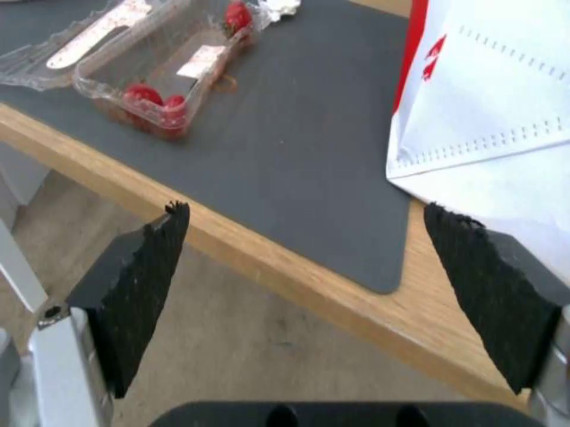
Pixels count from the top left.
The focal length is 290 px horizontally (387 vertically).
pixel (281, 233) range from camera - 0.208 m.
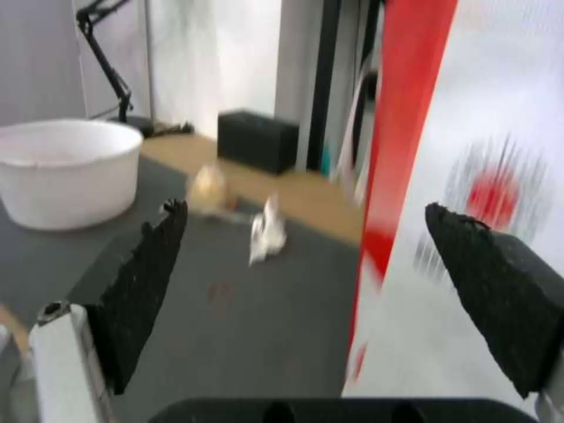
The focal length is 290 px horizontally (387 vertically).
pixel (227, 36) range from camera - 0.887 m.
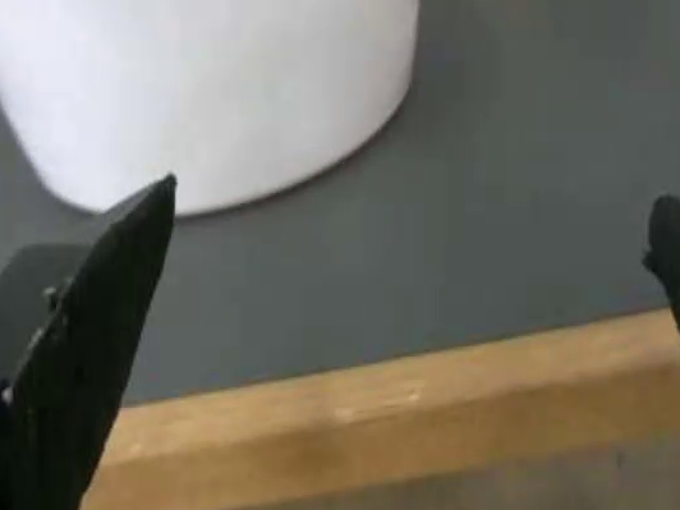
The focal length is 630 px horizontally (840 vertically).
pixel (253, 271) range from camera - 0.218 m.
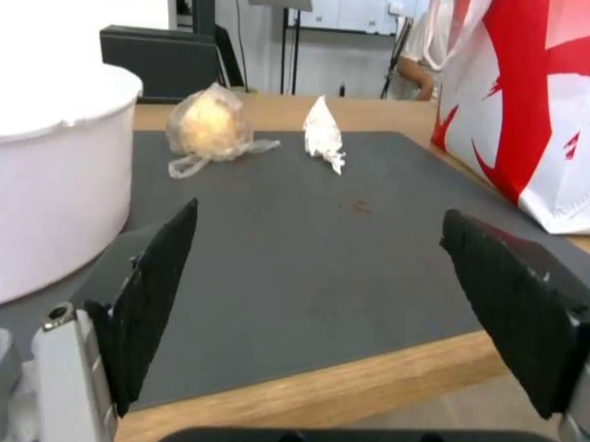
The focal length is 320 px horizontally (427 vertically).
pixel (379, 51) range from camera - 3.747 m.
